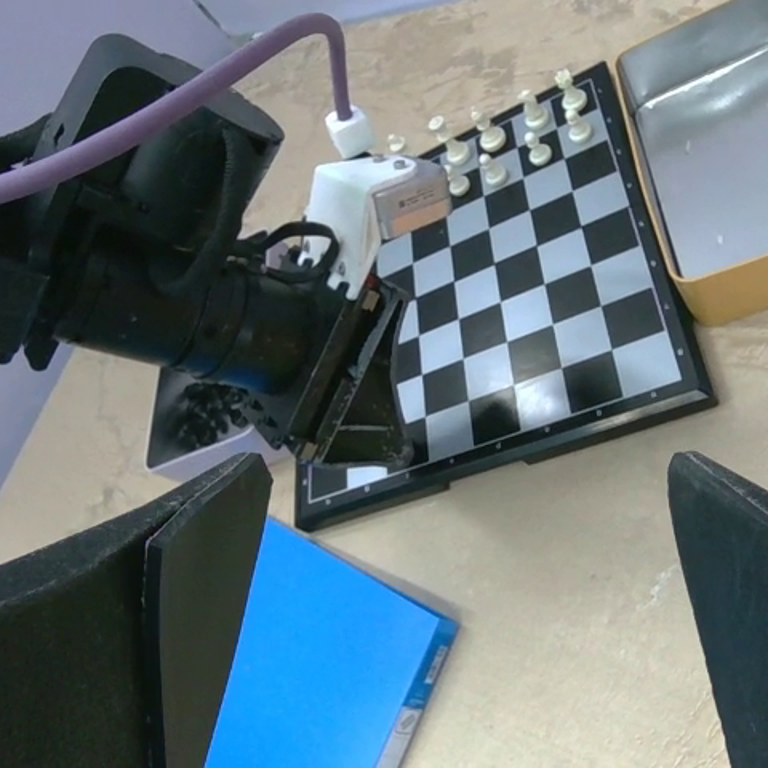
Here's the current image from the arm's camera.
side-to-side offset of the tray at pixel <764, 143> from fingertips
[A] 17.9 cm left [B] 17.9 cm right
[B] 17.9 cm right

How far does the tray at pixel <764, 143> lie from the point of view of this shot?
[A] 42.3 cm [B] 77.5 cm [C] 260.8 cm [D] 142.2 cm
[A] 42.3 cm

Gripper needs to go left or right to reach the board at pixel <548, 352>?
[A] left [B] right
[B] right

How much approach distance remains between the fingertips and the board?
[A] 20.2 cm [B] 9.2 cm
[A] 20.2 cm

